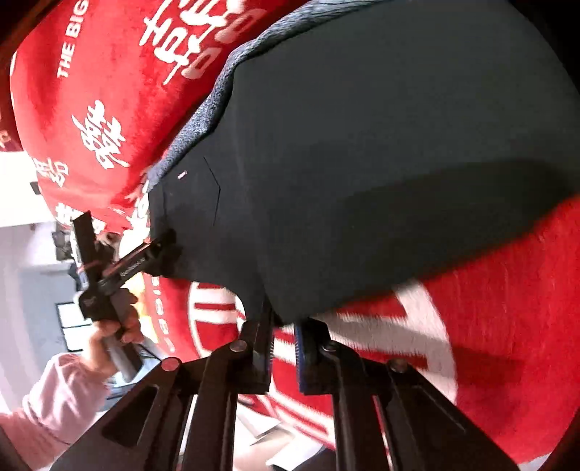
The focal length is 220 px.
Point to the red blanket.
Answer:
(489,326)

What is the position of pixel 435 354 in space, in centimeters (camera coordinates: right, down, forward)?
(7.9, 5.6, 8.7)

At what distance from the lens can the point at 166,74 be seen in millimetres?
207

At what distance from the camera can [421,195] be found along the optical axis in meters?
0.084

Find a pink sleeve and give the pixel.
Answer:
[54, 398]

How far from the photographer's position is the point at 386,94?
0.291ft

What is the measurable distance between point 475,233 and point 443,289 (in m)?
0.030

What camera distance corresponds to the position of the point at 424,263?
87 millimetres

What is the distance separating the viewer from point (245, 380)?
0.071 meters

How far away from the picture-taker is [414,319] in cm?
9.6

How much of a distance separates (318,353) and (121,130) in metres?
0.469

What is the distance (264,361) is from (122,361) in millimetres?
224

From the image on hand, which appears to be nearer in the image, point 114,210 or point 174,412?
point 174,412

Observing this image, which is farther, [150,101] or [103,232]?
[103,232]

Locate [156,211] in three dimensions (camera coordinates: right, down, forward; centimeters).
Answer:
(-19.9, -5.6, 30.3)

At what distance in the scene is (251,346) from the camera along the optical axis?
84 mm

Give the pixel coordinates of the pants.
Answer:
[362,163]

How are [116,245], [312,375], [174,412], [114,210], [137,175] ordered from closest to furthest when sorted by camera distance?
[174,412] < [312,375] < [137,175] < [114,210] < [116,245]

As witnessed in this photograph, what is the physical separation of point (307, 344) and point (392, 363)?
3.6 centimetres

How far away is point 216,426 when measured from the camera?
0.042 meters
